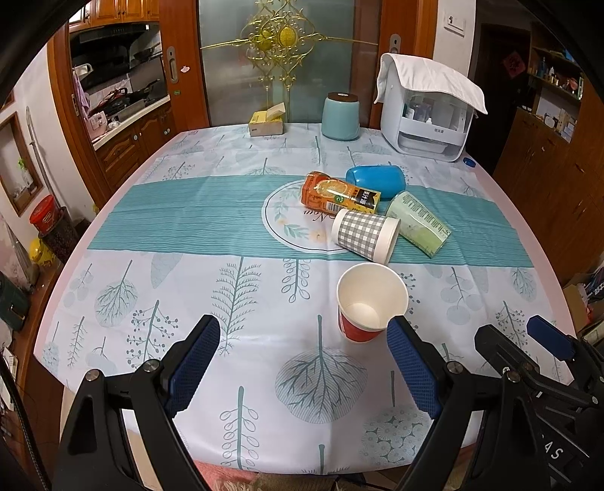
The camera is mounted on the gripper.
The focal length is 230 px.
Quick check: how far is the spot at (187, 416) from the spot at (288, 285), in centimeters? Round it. 21 cm
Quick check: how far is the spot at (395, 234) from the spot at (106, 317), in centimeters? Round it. 44 cm
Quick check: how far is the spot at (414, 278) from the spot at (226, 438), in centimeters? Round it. 32 cm
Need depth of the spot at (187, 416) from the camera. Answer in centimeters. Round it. 19 cm
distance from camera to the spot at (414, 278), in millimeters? 309 mm
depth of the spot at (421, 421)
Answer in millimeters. 184 mm
